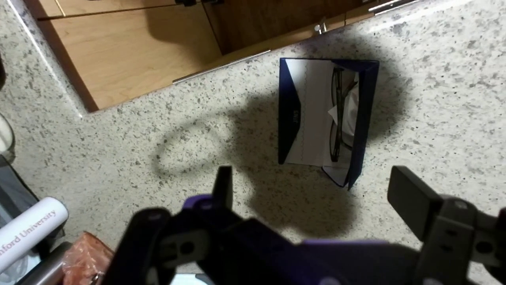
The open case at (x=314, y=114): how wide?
12.8 centimetres.

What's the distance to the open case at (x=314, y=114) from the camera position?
42.2 centimetres.

